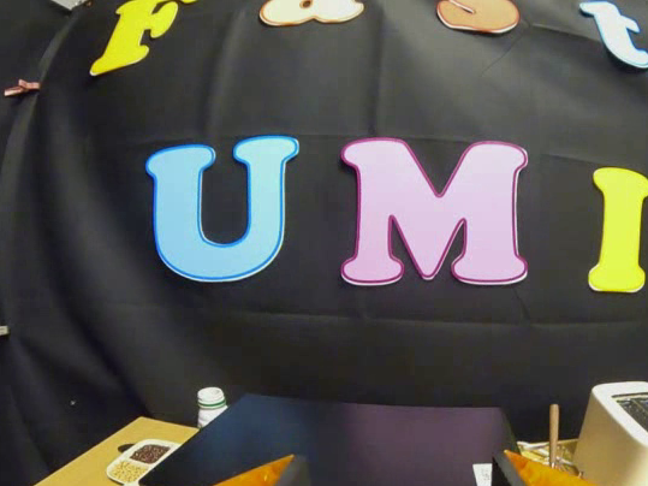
Is the thin wooden stick at (553, 437) further back in the scene than the black toaster oven at (348, 470)?
A: No
B: Yes

B

Is the white slot toaster at (647, 443) further back in the scene than the small white bottle at (210, 403)?
A: Yes
B: No

B

What is the distance between the camera and the spot at pixel (422, 5)?
A: 513 millimetres
B: 760 millimetres
C: 1127 millimetres
D: 1670 millimetres

B

What's the straight distance from the small white bottle at (210, 403) over to the white slot toaster at (647, 443)?
A: 2353 millimetres
B: 1162 millimetres
C: 283 millimetres
D: 574 millimetres

D

How far into the scene is the spot at pixel (372, 252), counting from the camera?
A: 747 millimetres
B: 341 millimetres

A

